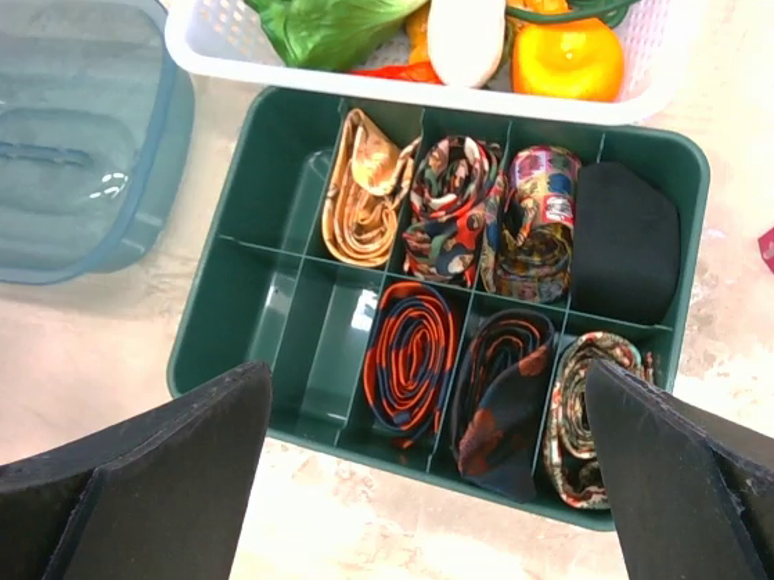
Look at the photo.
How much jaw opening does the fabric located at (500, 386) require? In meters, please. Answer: Close to 0.056 m.
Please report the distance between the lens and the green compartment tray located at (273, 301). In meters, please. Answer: Estimated at 0.434 m.
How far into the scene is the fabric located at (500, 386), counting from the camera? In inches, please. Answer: 12.7 in from the camera.
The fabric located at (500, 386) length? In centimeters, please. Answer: 10.6 cm or so.
